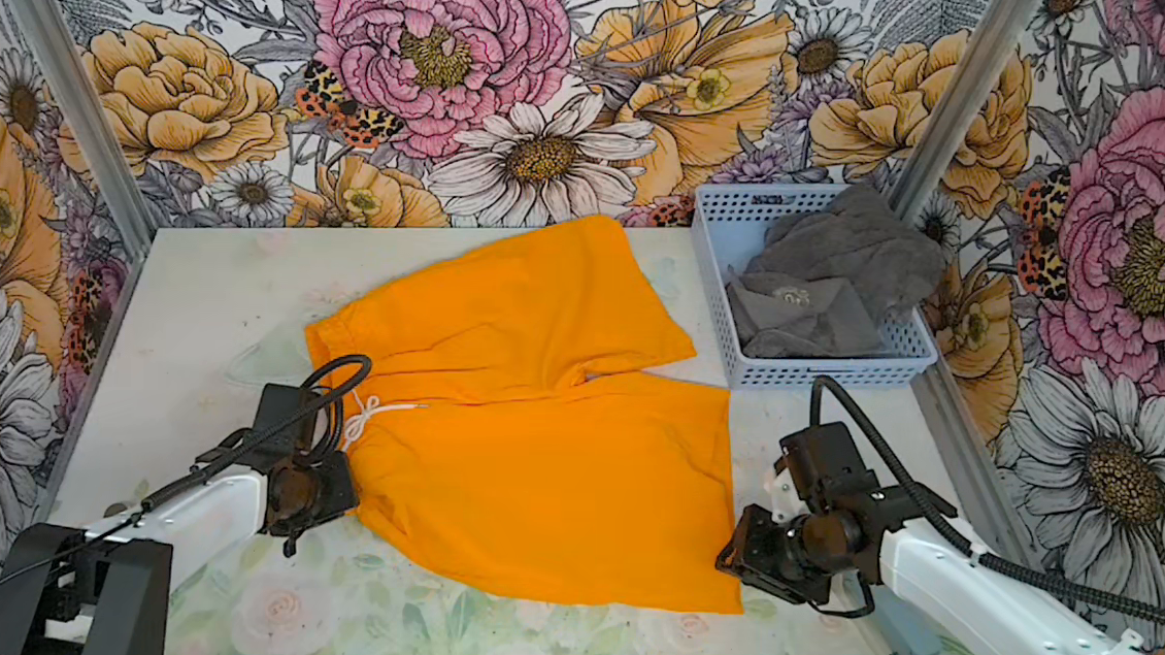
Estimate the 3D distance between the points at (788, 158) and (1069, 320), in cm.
42.1
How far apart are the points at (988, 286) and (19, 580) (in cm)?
113.3
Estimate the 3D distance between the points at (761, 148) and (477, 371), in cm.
54.2
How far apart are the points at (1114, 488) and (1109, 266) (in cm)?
23.8
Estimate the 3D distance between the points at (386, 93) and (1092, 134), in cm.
84.4
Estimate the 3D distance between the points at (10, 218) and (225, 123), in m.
0.308
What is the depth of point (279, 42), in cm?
102.2
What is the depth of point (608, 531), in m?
0.904
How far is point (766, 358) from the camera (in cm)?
100.1
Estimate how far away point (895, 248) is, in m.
1.073
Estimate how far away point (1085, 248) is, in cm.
87.9
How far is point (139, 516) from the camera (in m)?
0.531
